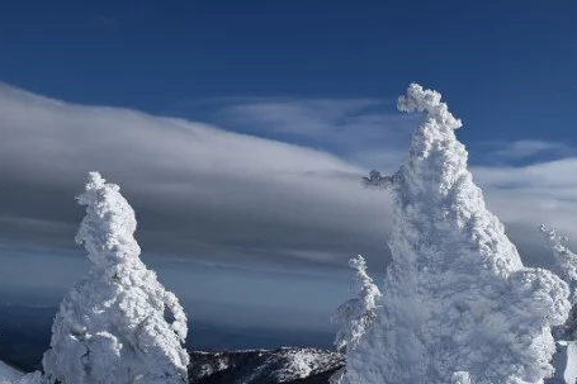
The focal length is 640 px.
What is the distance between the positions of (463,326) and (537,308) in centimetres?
212

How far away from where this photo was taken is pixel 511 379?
16958mm

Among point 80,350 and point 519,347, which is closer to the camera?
point 519,347

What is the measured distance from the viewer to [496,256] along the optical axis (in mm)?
18157

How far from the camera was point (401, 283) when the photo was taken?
19205mm

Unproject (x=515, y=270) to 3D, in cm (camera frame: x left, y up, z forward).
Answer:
(-665, -230, 1803)

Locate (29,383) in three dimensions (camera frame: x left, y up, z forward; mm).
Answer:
(7097, -5337, 17997)

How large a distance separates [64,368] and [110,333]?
1.75m

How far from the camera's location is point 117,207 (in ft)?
73.3

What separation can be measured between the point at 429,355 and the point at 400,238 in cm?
366

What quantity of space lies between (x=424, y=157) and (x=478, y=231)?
9.37 feet

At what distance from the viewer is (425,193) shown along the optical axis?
63.9 ft

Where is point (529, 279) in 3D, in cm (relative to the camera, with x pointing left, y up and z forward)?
(-682, -247, 1736)

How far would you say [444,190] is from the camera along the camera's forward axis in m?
19.2

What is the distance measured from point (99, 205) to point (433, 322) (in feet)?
38.3

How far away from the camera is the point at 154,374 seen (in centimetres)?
2128

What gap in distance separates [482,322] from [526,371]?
185 cm

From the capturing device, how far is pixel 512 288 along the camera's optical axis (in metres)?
17.7

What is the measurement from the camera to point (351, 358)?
19.2 m

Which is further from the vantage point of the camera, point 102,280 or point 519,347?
point 102,280
